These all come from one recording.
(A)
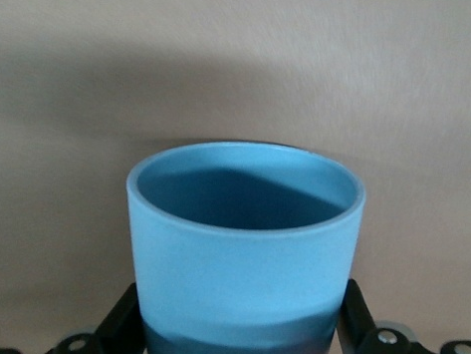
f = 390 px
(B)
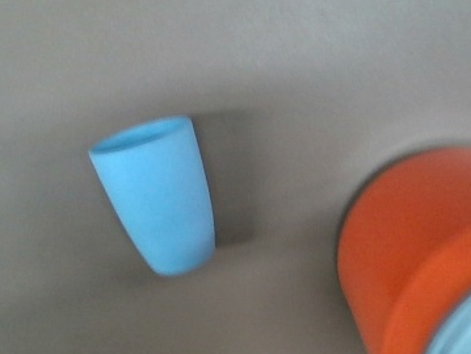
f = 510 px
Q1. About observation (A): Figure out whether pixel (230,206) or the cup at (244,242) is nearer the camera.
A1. Comparing how far the cup at (244,242) and pixel (230,206) are from the camera, the nearer is the cup at (244,242).

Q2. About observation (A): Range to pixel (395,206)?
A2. In camera coordinates, pixel (395,206) has a depth of 17.7 cm.

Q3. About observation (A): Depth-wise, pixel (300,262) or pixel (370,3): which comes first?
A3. Of pixel (300,262) and pixel (370,3), the lower depth value goes to pixel (300,262).

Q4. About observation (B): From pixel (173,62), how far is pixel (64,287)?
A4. The 3D distance between pixel (173,62) and pixel (64,287) comes to 22.0 cm.

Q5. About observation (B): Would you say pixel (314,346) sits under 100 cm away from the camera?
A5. yes

